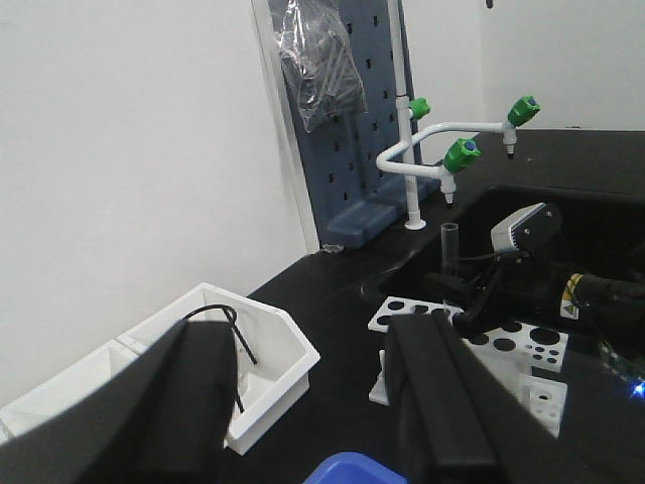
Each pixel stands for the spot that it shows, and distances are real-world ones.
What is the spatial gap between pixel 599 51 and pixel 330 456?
129.1 cm

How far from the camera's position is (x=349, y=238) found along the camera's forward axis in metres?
1.013

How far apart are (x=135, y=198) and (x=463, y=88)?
1.084 metres

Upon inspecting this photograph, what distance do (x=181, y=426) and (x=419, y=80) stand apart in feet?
4.318

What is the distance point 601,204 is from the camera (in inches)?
41.39

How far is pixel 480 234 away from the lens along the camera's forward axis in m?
1.167

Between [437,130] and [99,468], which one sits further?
[437,130]

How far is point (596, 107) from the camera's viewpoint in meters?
1.396

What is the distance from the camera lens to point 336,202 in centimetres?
107.1

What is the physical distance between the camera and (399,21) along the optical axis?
913 millimetres

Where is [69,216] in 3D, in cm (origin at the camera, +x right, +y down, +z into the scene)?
(-34.0, -1.1, 68.8)

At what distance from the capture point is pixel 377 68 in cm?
111.3

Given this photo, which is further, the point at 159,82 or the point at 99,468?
the point at 159,82

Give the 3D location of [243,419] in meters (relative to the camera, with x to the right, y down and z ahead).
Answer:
(-0.084, 0.229, 0.582)

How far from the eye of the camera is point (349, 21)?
3.348 ft

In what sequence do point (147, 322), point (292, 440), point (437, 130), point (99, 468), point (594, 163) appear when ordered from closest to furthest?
point (99, 468), point (292, 440), point (147, 322), point (437, 130), point (594, 163)

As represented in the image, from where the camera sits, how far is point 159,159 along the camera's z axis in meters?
0.779

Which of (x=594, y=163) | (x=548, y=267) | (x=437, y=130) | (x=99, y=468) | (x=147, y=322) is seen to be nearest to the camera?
(x=99, y=468)

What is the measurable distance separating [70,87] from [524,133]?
127.1 centimetres

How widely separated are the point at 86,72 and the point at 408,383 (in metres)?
0.708

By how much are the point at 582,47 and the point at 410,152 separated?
70.8 cm

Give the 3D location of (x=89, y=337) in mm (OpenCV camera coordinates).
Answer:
(-333, 167, 735)

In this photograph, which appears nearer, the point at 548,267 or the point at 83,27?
the point at 548,267
